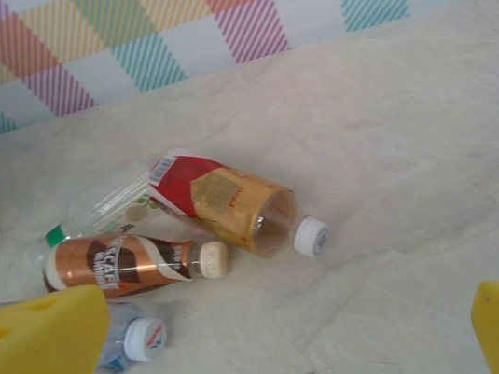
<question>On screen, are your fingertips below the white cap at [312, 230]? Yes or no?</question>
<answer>yes</answer>
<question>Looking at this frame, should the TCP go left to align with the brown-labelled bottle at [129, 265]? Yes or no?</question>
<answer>yes</answer>
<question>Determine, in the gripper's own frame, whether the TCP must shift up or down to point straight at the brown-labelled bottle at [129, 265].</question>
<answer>down</answer>
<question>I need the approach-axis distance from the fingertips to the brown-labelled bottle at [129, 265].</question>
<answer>17.8 cm</answer>
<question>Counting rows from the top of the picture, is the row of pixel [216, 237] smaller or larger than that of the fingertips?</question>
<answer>smaller</answer>
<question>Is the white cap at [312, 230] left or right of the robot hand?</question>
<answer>right</answer>
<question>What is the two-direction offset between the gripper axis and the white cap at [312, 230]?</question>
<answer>right: 2.1 cm, down: 10.2 cm</answer>
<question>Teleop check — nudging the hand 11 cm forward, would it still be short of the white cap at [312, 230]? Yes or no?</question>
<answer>yes</answer>
